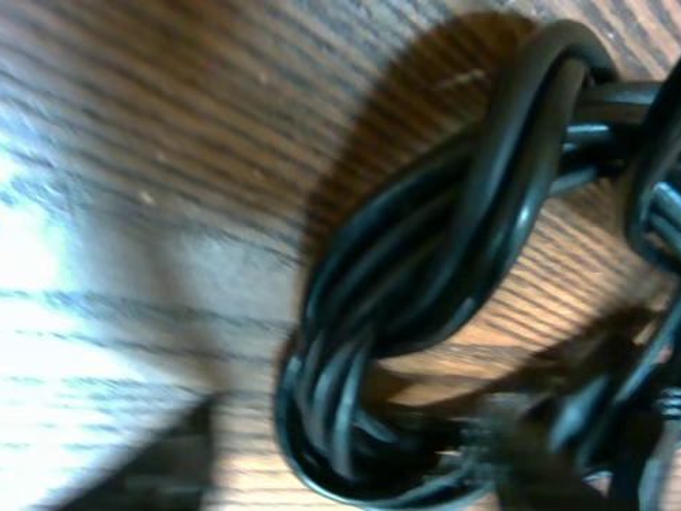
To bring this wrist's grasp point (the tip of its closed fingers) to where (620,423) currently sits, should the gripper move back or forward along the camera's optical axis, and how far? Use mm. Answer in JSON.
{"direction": "forward", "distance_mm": 17}

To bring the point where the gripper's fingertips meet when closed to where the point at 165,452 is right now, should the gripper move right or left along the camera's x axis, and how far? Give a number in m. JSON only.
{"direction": "left", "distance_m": 0.029}

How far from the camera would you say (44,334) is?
82 mm

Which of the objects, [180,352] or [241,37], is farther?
[180,352]

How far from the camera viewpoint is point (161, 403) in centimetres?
9.9

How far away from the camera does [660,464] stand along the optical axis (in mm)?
104

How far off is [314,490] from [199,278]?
2.24 inches

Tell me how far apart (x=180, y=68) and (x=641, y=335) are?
0.125 metres

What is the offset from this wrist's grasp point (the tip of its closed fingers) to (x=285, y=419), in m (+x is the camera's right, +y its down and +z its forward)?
(-0.014, 0.001, 0.005)

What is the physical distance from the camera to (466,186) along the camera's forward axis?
66 millimetres

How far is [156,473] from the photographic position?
6.8 cm

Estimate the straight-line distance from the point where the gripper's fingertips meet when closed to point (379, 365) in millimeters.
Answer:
16

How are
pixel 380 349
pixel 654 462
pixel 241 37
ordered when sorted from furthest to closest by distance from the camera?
pixel 654 462 > pixel 380 349 > pixel 241 37

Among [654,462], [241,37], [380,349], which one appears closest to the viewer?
[241,37]

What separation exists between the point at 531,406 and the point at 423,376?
30mm

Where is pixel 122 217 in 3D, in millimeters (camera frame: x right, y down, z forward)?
(-34, -6, 72)

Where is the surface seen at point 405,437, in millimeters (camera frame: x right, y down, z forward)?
(15, 43, 108)

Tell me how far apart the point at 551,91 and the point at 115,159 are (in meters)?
0.062

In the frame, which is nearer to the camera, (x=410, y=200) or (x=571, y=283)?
(x=410, y=200)

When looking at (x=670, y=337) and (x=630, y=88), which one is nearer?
(x=630, y=88)

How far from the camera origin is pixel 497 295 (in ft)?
0.338

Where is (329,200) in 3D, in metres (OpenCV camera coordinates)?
(-0.002, -0.009, 0.079)

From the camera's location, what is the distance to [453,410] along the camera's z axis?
12.2 cm

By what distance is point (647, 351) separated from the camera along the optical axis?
0.105m

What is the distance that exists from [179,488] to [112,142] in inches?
2.25

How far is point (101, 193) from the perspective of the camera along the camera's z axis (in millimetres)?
69
